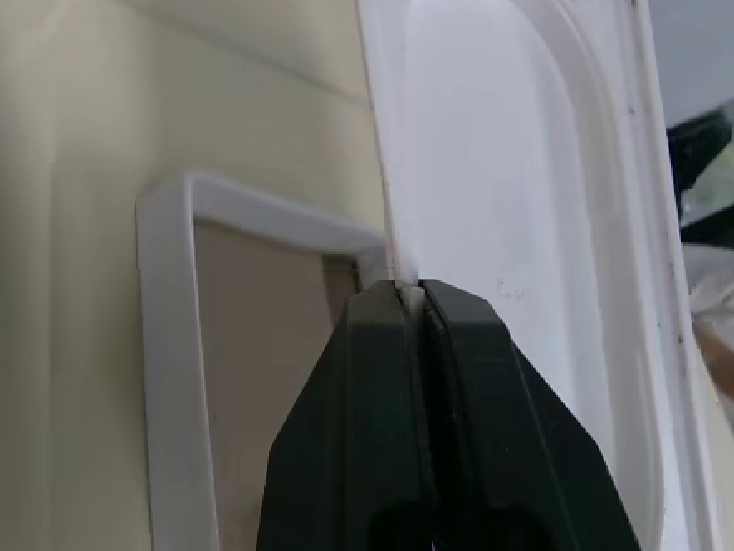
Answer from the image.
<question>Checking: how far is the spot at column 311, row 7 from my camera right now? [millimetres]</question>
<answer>286</answer>
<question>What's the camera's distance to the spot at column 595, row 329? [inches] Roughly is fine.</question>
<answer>6</answer>
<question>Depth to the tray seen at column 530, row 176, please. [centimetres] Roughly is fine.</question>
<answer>16</answer>
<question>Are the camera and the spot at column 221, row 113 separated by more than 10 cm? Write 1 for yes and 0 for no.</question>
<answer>1</answer>
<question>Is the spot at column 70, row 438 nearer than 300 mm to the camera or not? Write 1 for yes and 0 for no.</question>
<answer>1</answer>
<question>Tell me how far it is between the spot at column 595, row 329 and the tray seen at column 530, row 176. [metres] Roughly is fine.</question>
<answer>0.04</answer>
